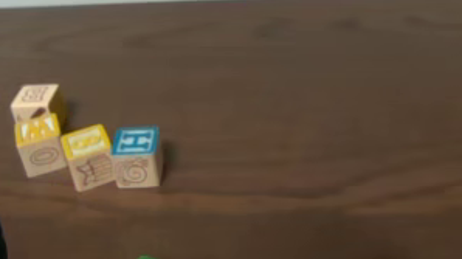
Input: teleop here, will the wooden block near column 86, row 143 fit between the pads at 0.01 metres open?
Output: no
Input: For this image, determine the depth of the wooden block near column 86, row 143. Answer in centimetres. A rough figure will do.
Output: The wooden block near column 86, row 143 has a depth from the camera of 34 centimetres.
